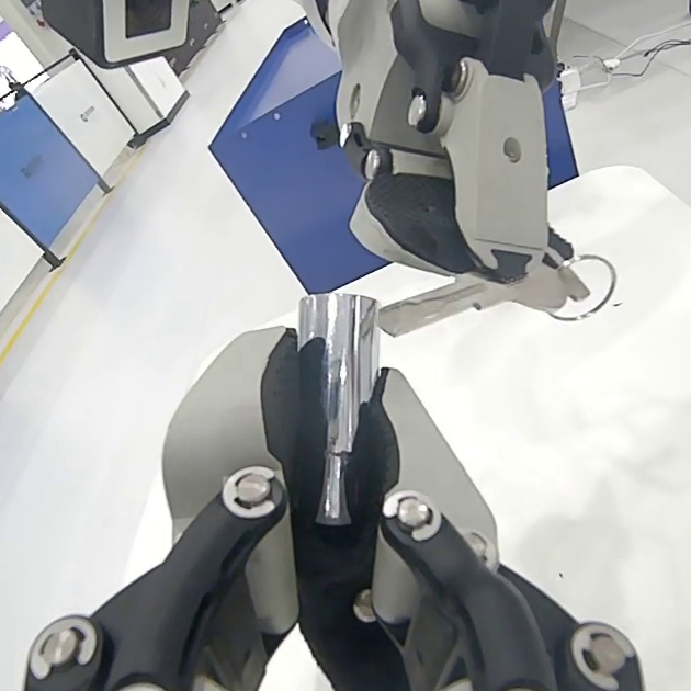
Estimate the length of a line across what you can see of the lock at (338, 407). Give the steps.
Real span ≈ 5.0 cm
Edges: (338, 294), (338, 524)
Apparent span = 524 - 294 = 230 px
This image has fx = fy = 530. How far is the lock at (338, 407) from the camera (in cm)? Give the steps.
Depth = focal length × real span / apparent span = 530 × 5.0 / 230 = 11.5 cm
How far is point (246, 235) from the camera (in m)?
2.671
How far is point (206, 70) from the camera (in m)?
6.201
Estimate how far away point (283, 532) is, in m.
0.086
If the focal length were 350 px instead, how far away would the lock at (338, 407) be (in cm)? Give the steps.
Depth = focal length × real span / apparent span = 350 × 5.0 / 230 = 7.6 cm
